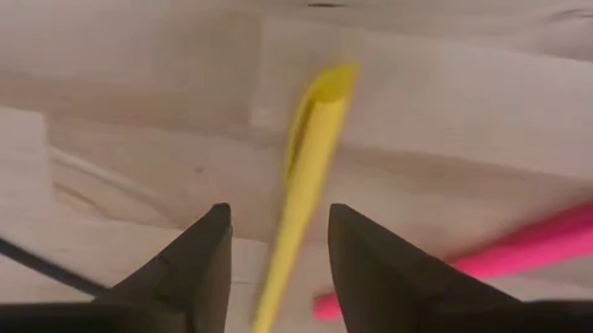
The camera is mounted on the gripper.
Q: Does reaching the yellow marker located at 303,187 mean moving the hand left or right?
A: Right.
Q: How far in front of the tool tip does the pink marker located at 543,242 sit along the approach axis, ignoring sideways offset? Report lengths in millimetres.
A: Roughly 37 millimetres.
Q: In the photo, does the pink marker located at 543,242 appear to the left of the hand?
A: No.
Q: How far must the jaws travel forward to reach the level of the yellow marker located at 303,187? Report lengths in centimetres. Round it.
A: Roughly 4 centimetres.
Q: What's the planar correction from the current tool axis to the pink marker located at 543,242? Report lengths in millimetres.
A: 107 millimetres to the right, 31 millimetres down.
